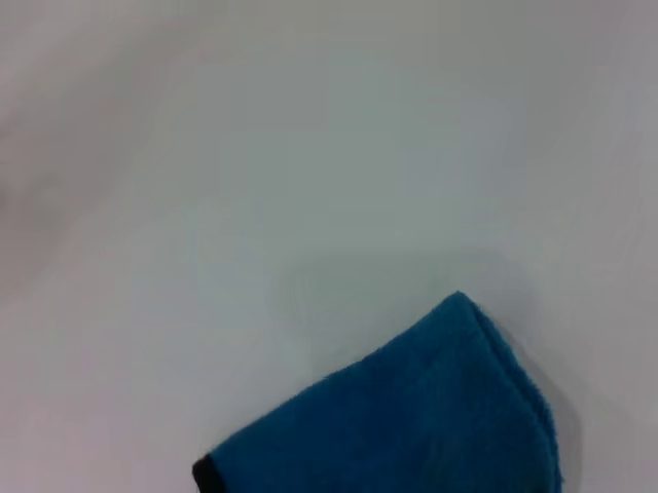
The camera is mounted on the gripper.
Comparing pixel x=547, y=189 with pixel x=28, y=252, the object at greater depth is pixel x=28, y=252.
Measured in 3D, the distance from pixel x=239, y=245 to pixel x=500, y=198 is 11.4 cm.
By my estimate, pixel x=248, y=109 is 31.9 cm from the camera.
Pixel x=338, y=219 has a depth from the camera of 27.2 cm.
Relative to the camera, pixel x=474, y=157 sits at a depth of 27.3 cm.
The scene depth at pixel x=500, y=198 is 25.8 cm.
